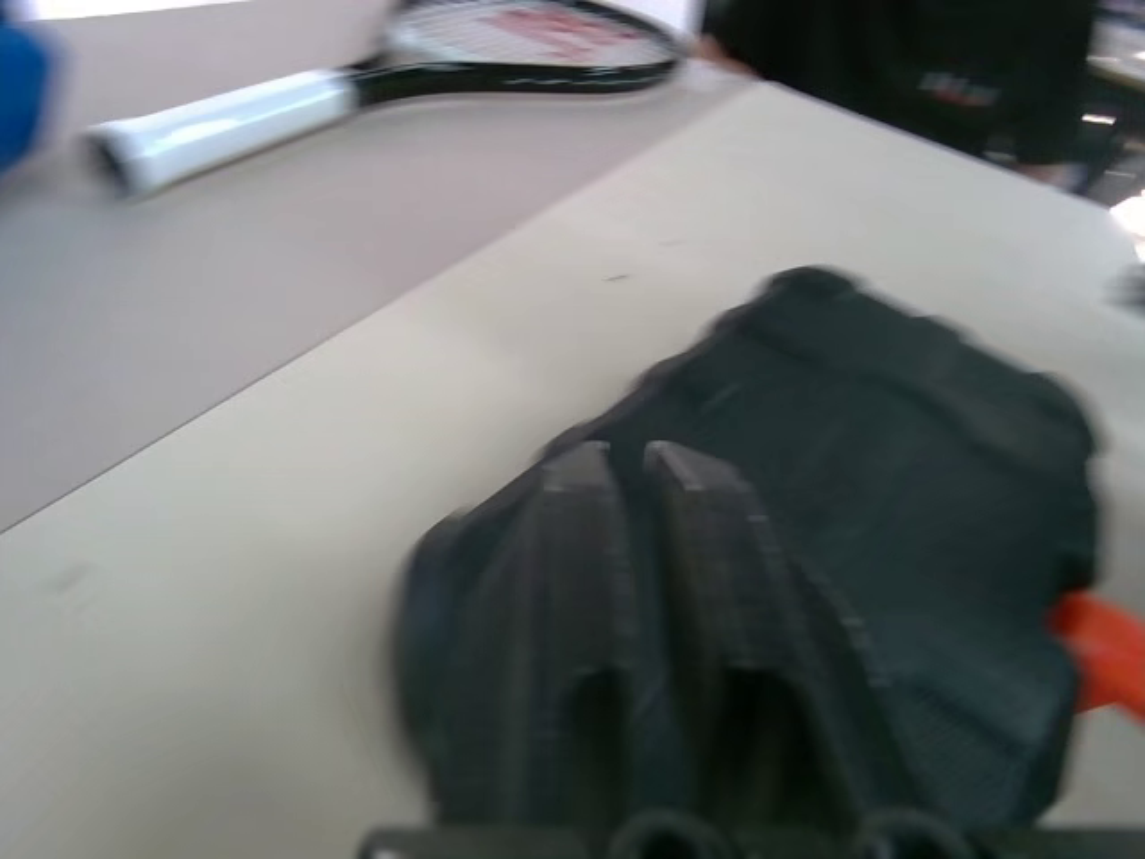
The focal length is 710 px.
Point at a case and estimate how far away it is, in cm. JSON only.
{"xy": [911, 450], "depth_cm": 20.6}
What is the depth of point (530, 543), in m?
0.074
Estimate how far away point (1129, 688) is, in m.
0.162
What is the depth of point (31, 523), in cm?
16.9
